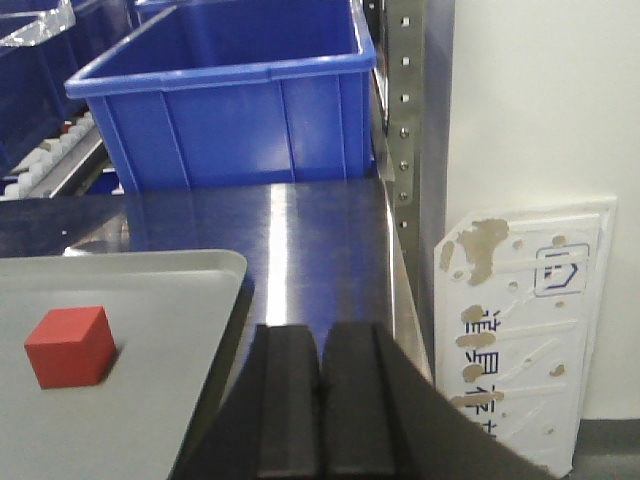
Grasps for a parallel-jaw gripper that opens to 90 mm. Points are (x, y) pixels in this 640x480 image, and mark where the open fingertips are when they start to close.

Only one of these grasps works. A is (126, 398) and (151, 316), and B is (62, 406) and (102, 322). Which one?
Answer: B

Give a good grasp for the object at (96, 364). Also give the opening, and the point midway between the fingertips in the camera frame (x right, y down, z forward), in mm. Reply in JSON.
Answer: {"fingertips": [[29, 368], [127, 355]], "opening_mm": 62, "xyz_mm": [-155, 89, 319]}

